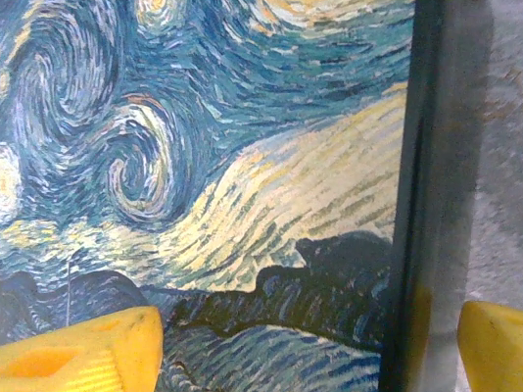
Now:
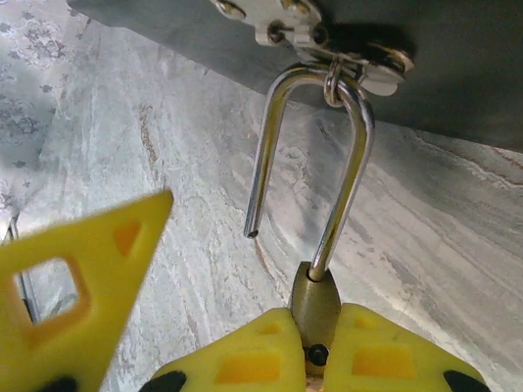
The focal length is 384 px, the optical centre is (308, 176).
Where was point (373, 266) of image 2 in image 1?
out of view
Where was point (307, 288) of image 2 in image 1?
moved
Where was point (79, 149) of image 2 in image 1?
out of view
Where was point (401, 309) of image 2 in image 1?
out of view
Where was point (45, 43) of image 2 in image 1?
out of view
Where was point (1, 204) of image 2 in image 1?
out of view
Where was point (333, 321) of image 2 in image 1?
on the gripper
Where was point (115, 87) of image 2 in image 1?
out of view
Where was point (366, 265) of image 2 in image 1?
out of view
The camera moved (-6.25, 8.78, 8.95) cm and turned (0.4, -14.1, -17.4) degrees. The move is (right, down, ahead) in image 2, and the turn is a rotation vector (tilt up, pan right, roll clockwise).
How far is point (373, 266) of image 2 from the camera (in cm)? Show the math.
In image 1: out of view, so can't triangulate
Depth by eye: about 12.2 cm
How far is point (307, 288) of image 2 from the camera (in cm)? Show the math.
In image 1: it moved, so can't triangulate
Depth by eye: about 9.2 cm
